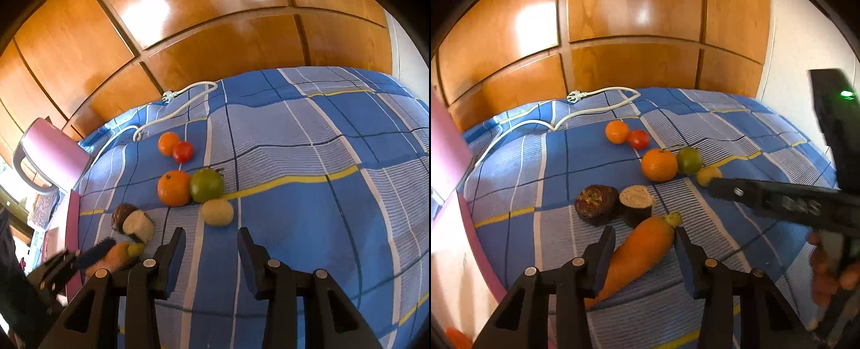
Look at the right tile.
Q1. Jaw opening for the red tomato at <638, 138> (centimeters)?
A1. approximately 3.1 centimeters

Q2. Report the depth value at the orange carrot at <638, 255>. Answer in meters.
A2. approximately 0.102 meters

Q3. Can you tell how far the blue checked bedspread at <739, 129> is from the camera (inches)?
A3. approximately 11.1 inches

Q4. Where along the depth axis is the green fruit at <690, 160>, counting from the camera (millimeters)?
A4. approximately 180 millimeters

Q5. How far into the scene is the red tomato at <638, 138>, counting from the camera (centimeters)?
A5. approximately 21.4 centimeters

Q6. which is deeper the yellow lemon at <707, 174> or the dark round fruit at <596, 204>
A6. the yellow lemon

